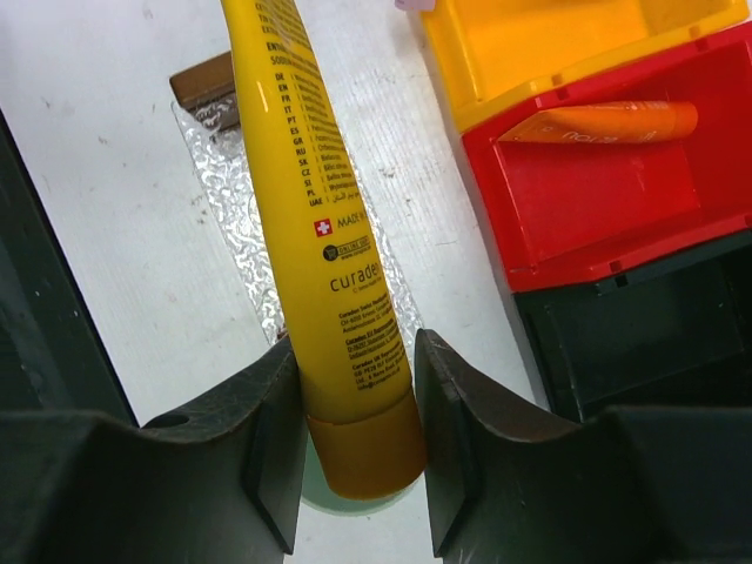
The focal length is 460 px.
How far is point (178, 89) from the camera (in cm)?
28.2
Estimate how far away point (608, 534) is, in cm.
3.7
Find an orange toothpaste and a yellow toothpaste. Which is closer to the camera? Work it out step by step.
Orange toothpaste: pixel (611, 121), depth ≈ 30.3 cm
Yellow toothpaste: pixel (317, 235), depth ≈ 10.4 cm
Comparison: 10.4 < 30.3
Closer: yellow toothpaste
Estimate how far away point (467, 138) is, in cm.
32.8
